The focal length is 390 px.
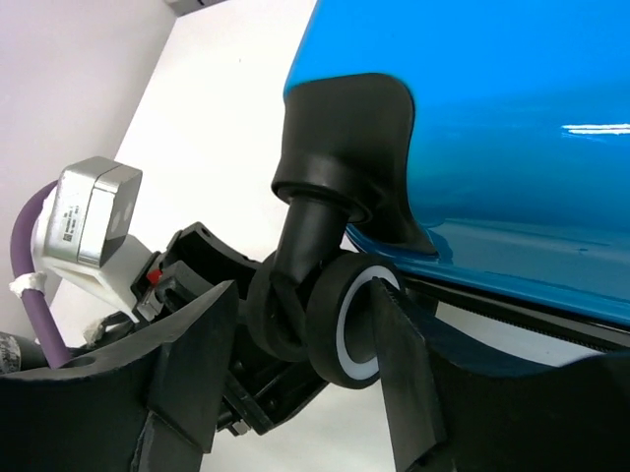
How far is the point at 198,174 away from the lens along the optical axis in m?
0.531

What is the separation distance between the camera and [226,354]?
5.21 inches

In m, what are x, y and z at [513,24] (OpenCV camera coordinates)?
(0.064, -0.065, 0.119)

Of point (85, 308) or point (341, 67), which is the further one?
point (85, 308)

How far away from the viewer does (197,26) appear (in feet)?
2.322

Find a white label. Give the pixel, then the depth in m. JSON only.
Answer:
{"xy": [75, 221], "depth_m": 0.176}

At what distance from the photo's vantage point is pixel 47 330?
192 mm

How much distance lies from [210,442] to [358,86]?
13.0cm

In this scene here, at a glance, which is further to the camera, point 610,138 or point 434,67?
point 434,67

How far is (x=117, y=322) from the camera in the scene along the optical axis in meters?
0.214

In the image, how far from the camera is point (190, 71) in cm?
65.3

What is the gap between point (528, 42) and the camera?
115 mm

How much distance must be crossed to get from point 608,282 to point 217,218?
0.403 meters

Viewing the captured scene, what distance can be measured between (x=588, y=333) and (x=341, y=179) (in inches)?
5.47

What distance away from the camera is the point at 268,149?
0.482m

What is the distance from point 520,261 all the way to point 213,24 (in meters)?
0.696

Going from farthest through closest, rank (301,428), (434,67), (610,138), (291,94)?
1. (301,428)
2. (291,94)
3. (434,67)
4. (610,138)

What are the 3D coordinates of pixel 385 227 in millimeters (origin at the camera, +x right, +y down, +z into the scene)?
(37, -3, 182)
